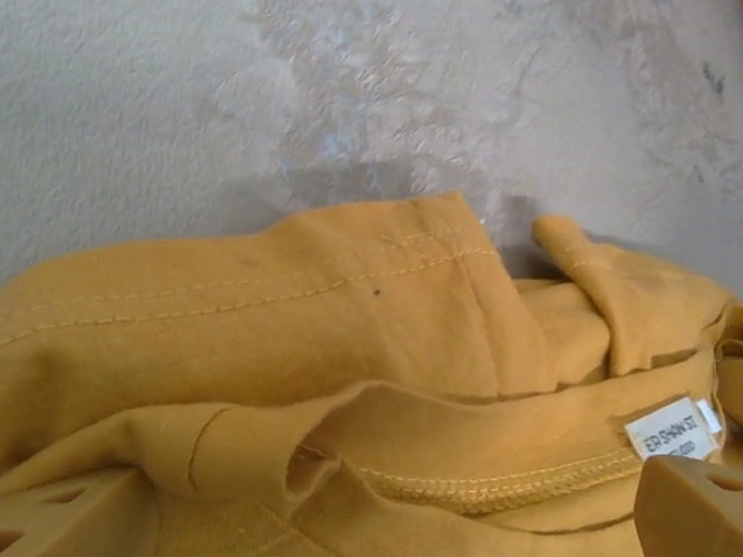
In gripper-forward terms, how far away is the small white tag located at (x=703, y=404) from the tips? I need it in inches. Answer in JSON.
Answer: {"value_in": 3.0}
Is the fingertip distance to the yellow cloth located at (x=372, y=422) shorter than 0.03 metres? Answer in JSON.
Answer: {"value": true}
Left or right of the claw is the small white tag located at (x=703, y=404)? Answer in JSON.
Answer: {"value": "right"}
